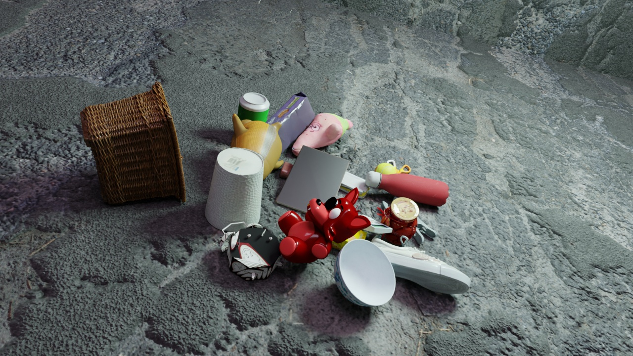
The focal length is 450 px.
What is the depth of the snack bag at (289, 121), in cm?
136.0
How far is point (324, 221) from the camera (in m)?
0.937
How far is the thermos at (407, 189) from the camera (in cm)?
128.1
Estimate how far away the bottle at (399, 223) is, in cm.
112.5
